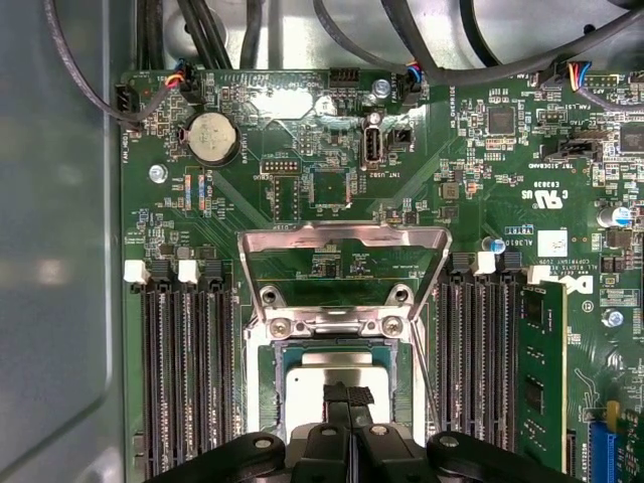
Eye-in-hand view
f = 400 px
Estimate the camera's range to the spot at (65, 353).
~13.4 centimetres.

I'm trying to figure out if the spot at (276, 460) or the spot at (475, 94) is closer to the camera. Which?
The spot at (276, 460).

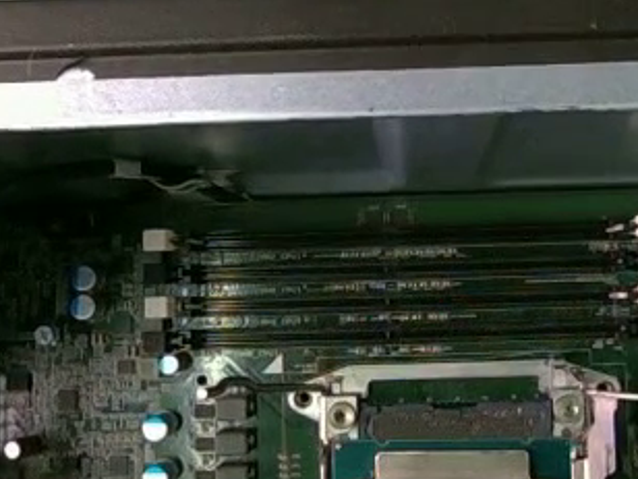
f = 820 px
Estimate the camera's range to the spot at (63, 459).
~26.9 centimetres.

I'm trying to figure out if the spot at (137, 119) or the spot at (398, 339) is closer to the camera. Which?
The spot at (137, 119).

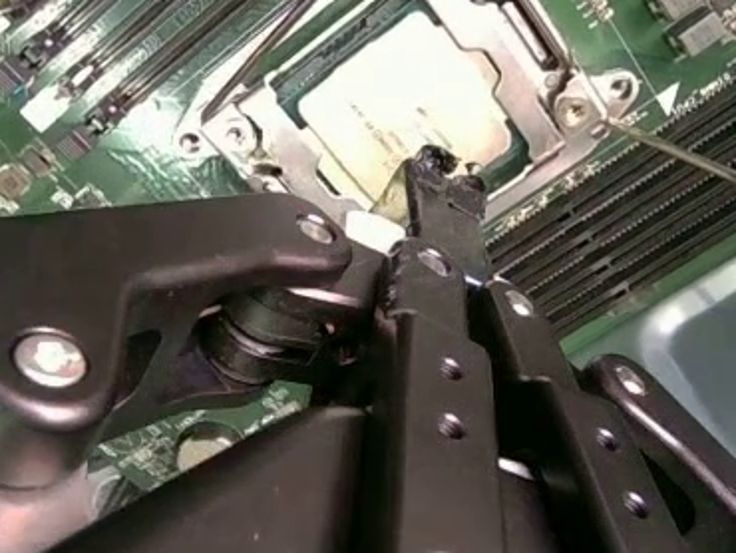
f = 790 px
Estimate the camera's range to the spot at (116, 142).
~20.1 centimetres.

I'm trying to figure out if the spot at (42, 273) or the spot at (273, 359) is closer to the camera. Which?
The spot at (42, 273).

